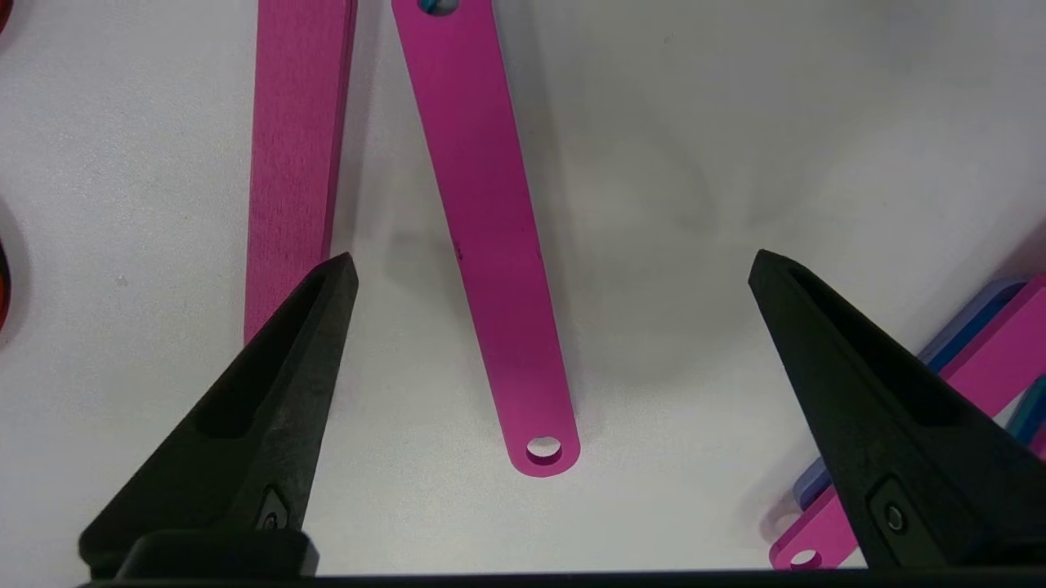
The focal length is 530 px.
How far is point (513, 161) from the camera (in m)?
0.118
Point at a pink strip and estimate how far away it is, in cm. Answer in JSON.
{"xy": [452, 50], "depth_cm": 11.0}
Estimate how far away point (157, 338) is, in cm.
14.0
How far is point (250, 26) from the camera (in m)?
0.116
